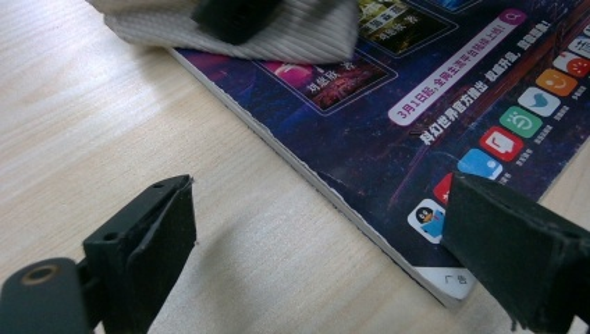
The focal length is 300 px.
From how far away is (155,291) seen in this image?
6.9 centimetres

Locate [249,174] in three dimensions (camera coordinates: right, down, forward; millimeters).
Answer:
(-18, 3, 123)

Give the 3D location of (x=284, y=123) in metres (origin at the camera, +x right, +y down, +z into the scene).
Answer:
(-0.004, -0.018, 0.126)

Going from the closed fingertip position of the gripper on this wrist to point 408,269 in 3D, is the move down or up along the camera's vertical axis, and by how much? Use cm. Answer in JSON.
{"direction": "down", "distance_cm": 2.5}

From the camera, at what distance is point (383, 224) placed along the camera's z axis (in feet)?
0.335

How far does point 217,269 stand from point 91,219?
0.185ft

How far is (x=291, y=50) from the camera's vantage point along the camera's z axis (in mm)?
138

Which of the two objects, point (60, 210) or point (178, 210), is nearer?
point (178, 210)

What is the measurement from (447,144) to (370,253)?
0.052 metres

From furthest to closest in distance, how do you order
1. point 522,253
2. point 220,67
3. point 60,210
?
point 220,67, point 60,210, point 522,253

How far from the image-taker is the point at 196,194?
0.120 meters

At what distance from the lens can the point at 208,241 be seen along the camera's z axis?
0.111 m

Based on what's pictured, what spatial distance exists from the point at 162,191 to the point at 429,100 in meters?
0.109

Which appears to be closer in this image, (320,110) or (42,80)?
(320,110)

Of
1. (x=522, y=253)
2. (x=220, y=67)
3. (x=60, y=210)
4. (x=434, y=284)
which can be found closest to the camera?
(x=522, y=253)

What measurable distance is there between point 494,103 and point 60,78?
0.211 meters

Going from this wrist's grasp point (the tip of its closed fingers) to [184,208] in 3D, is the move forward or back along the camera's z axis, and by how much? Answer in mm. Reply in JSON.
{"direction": "back", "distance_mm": 29}

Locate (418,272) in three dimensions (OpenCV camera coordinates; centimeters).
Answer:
(3.9, 3.3, 9.4)

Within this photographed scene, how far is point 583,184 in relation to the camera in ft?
0.369

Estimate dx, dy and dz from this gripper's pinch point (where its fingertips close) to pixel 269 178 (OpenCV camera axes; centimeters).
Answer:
(-2.0, -0.3, 0.8)

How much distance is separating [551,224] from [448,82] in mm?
88

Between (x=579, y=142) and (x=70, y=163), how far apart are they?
206 mm

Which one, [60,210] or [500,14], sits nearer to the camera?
[60,210]

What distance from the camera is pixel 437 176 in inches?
4.33

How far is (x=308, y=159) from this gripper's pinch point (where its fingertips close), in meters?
0.012

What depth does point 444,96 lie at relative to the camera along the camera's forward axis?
0.128 meters

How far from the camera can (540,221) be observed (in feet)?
0.200
